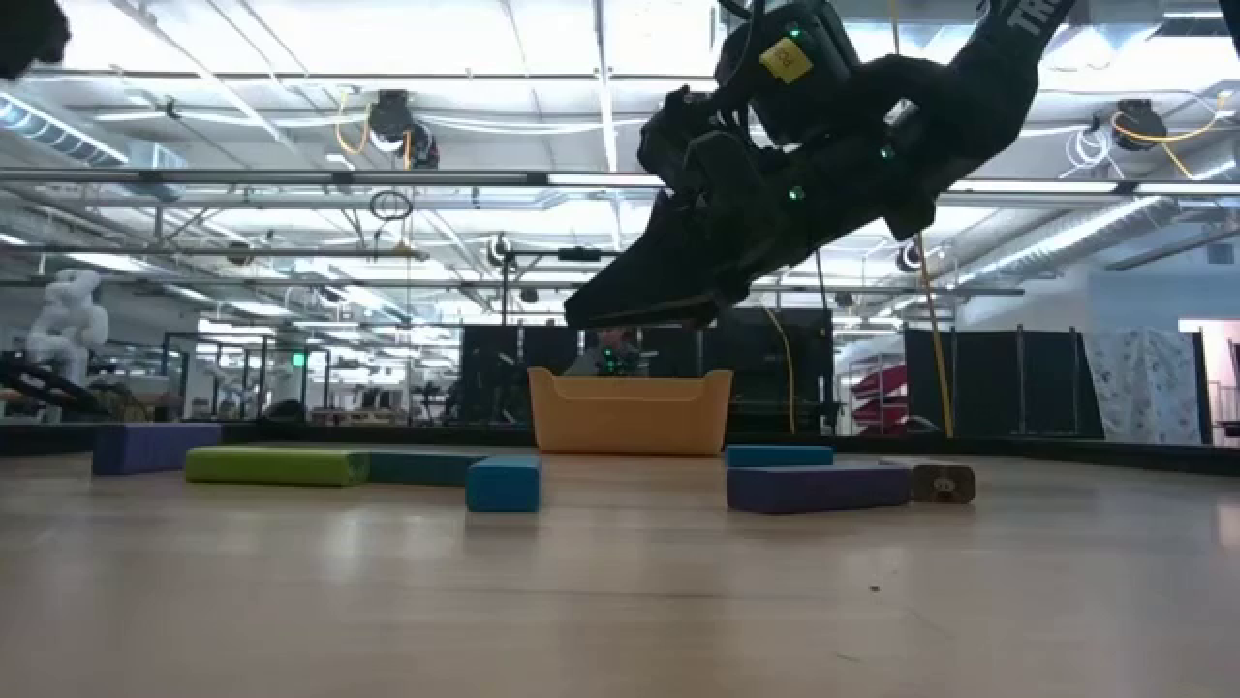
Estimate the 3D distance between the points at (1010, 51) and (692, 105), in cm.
18.9
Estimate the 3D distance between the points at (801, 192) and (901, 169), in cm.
6.1
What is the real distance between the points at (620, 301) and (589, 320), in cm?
3.6
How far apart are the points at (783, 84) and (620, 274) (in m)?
0.145
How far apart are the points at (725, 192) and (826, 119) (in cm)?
14.1
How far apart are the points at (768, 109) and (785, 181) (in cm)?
5.5
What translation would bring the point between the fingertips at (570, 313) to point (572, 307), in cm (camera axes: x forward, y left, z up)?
-1.4, -0.2, 0.2
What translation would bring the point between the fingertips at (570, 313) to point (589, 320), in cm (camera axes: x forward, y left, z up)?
1.0, -1.0, -0.4
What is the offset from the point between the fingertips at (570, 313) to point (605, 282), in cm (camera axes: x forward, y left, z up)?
-1.7, -2.0, 1.5
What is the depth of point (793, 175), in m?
0.343
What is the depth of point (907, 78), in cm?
34.1
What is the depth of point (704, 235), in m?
0.314
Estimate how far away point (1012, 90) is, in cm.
34.1
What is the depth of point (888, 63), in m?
0.342
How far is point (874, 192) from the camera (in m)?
0.350
